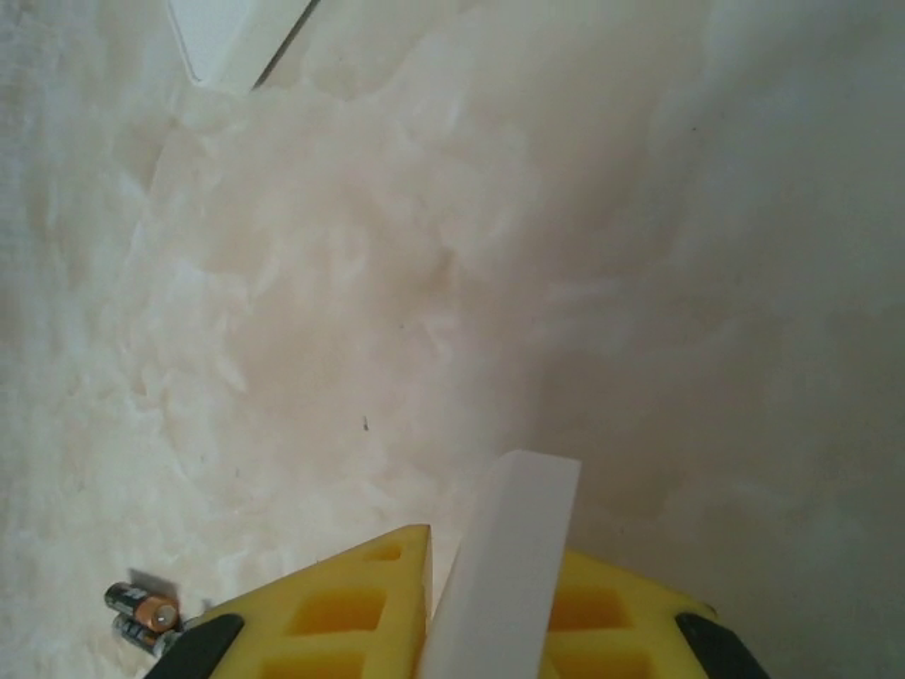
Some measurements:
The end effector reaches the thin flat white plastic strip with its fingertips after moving 5 mm to the right, 27 mm up and 24 mm back.
